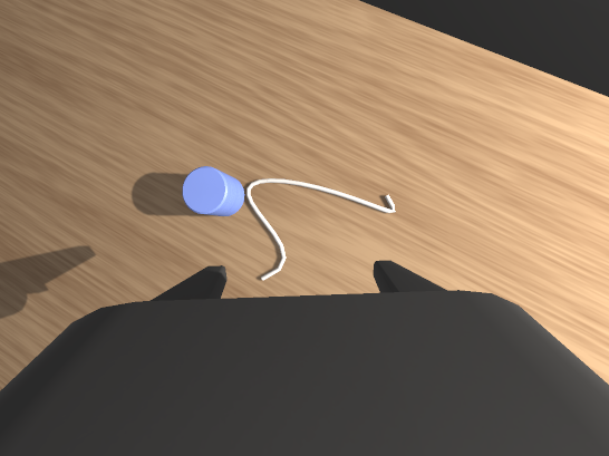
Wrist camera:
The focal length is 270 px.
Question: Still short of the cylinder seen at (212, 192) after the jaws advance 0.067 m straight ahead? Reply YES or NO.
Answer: YES

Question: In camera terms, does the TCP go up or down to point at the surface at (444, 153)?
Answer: up

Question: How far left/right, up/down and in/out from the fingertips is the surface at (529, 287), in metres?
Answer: right by 0.211 m, down by 0.083 m and forward by 0.093 m

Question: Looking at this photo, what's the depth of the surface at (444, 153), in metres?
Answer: approximately 0.266 m

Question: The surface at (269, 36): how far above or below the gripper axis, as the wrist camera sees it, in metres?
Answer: up by 0.144 m

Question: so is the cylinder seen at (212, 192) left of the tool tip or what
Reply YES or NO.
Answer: YES

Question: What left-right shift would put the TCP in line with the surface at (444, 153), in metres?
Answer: right by 0.144 m

